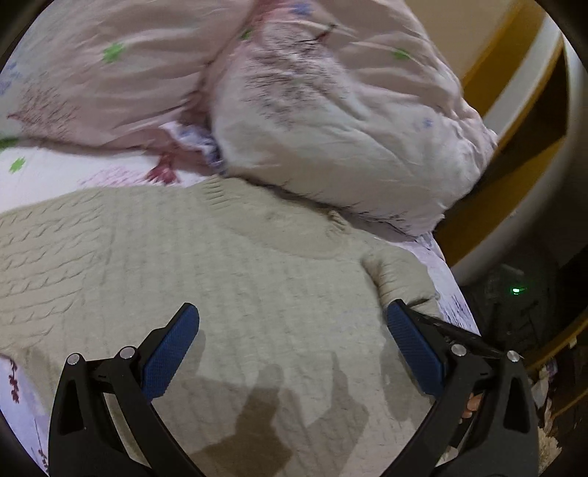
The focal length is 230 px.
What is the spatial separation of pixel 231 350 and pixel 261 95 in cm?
23.9

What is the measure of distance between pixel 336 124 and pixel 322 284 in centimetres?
17.9

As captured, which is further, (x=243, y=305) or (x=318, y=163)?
(x=318, y=163)

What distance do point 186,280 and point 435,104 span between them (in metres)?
0.38

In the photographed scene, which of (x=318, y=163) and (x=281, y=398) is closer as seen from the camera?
(x=281, y=398)

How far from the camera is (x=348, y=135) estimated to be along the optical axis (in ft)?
0.79

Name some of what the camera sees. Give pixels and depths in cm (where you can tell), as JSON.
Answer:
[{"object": "sweater", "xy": [206, 264], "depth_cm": 17.2}, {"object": "bed", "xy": [48, 173]}]

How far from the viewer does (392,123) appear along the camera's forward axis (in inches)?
9.51

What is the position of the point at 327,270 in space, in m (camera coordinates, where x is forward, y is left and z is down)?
(0.254, -0.039, 0.036)

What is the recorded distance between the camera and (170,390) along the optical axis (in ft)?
0.32

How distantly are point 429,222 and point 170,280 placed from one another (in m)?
0.50

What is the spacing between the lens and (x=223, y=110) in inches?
8.52

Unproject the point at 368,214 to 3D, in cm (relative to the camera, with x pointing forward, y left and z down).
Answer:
(37.5, -13.1, -4.1)

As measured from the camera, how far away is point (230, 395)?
0.12 meters

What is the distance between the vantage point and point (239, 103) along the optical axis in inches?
8.20

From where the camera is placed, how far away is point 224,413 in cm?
10.4

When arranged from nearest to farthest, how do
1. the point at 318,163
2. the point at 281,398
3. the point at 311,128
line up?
the point at 281,398, the point at 311,128, the point at 318,163

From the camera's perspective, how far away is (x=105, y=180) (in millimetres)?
167
